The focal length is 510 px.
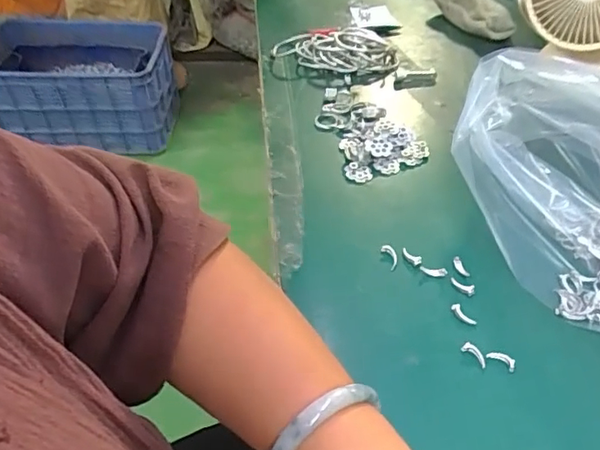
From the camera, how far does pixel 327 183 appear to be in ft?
1.585

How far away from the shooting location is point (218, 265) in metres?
0.286

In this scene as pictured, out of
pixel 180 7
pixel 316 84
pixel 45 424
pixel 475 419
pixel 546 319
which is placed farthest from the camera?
pixel 180 7

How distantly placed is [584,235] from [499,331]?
135mm

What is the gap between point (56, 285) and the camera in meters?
0.223

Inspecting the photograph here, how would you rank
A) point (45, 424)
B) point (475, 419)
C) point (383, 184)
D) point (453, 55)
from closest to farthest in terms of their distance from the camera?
point (45, 424) → point (475, 419) → point (383, 184) → point (453, 55)

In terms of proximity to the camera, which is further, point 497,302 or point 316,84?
point 316,84

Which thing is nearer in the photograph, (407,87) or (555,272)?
(555,272)

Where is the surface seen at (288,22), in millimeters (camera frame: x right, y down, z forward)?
(-16, -305, 772)

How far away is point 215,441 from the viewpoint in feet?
1.814

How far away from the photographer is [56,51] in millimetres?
1658

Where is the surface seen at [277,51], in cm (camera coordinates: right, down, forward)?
(-2.7, -21.5, 63.5)

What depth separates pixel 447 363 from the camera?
34.6cm

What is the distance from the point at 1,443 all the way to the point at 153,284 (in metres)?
0.107

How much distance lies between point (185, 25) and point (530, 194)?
1.680m

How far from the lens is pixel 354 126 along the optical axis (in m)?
0.527

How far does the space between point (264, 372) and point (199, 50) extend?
1.874m

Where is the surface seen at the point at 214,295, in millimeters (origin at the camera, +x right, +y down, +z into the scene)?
(-45, 37, 276)

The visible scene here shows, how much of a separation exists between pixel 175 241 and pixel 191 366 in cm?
6.5

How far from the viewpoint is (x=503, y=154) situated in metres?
0.443

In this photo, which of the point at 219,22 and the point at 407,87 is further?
the point at 219,22

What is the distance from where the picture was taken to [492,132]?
0.439 meters

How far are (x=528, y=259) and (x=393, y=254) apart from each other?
0.109 meters
